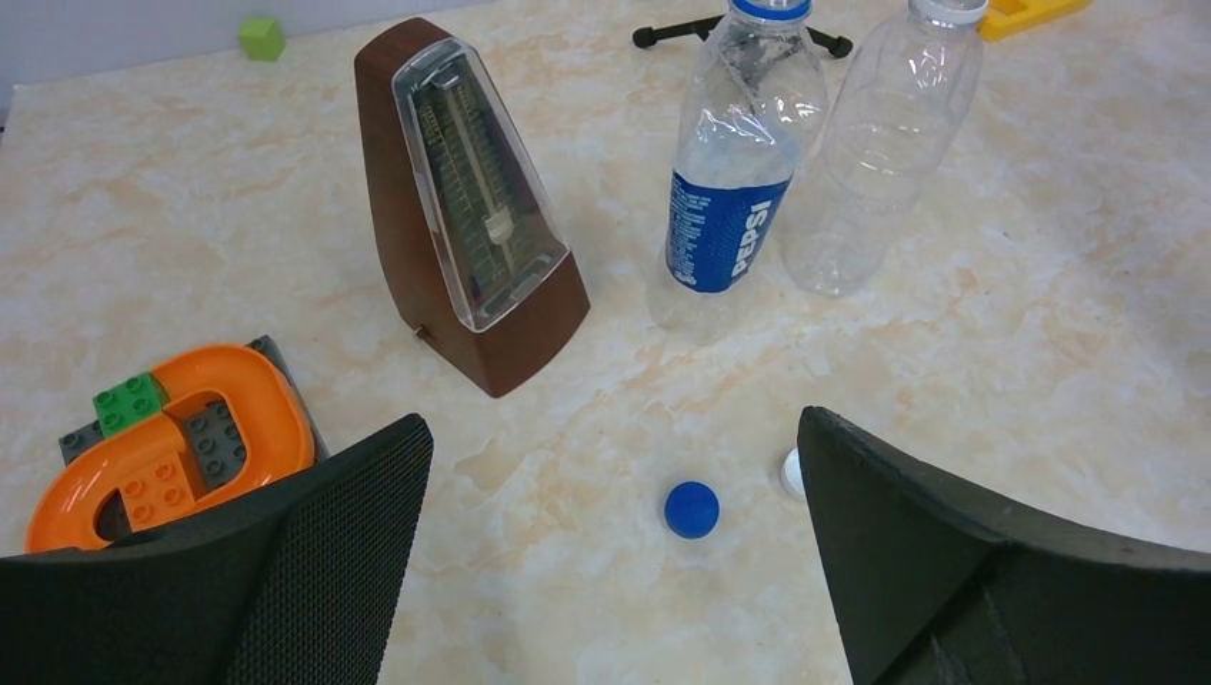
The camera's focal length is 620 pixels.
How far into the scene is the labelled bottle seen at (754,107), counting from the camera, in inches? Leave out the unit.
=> 10.1
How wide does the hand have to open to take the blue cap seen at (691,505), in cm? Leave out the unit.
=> 2.9
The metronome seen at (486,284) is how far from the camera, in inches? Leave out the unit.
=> 12.7
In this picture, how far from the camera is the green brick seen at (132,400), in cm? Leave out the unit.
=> 35.2
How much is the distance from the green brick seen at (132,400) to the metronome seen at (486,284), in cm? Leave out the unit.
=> 22.3
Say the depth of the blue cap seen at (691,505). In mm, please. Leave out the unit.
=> 342
